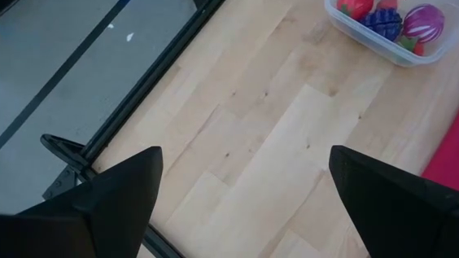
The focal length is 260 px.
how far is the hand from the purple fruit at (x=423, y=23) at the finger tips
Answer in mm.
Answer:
~383 mm
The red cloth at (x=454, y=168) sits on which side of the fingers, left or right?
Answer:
Right
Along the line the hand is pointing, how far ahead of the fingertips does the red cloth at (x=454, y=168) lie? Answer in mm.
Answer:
~191 mm
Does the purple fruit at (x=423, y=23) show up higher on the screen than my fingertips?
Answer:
Yes
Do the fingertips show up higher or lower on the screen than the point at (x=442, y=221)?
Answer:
Higher
